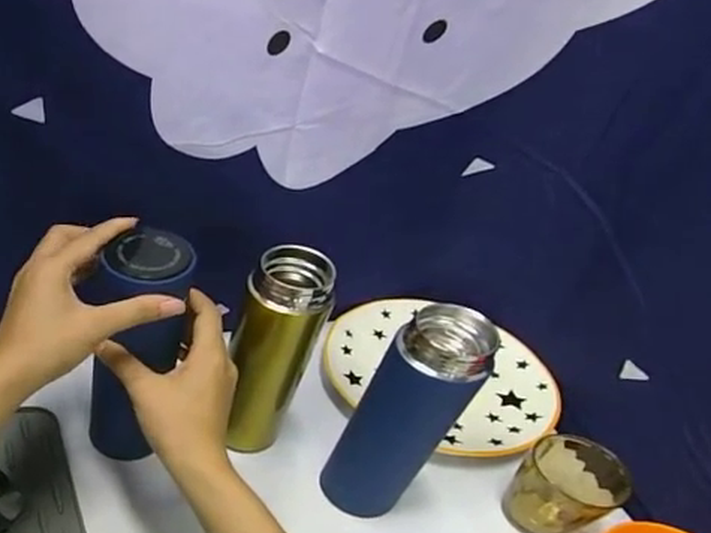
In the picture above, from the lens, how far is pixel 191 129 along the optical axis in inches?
20.44

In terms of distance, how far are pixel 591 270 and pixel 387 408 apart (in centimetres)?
28.7

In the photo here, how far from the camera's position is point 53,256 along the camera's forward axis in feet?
1.35

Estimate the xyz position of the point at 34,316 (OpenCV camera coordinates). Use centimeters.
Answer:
(-18.4, 3.1, 38.5)

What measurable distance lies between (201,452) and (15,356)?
134mm

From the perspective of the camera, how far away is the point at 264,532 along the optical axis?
0.41 metres

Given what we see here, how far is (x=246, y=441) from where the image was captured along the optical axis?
2.004 ft

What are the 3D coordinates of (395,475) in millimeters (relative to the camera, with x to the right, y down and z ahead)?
(31, 178, 563)

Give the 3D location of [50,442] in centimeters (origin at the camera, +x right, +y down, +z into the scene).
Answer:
(-24.9, 16.4, 54.4)

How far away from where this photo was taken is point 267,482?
1.956 ft

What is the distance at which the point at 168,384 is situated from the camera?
0.44 meters

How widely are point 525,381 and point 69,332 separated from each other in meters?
0.50

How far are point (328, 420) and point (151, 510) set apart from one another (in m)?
0.19

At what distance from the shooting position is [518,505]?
0.62m

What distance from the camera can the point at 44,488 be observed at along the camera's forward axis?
0.51m

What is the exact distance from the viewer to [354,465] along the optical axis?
563mm

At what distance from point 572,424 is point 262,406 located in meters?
0.32
